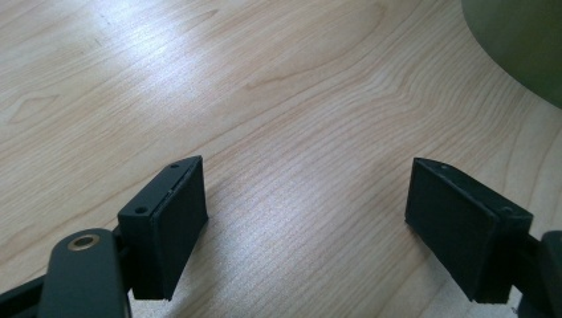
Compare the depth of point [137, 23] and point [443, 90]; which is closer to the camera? Point [443, 90]
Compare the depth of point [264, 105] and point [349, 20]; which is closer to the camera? Point [264, 105]
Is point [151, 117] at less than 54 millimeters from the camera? No
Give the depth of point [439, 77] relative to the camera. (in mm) Approximately 136 millimeters
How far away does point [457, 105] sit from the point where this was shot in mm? Approximately 128 millimeters
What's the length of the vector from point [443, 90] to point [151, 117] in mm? Approximately 132 millimeters
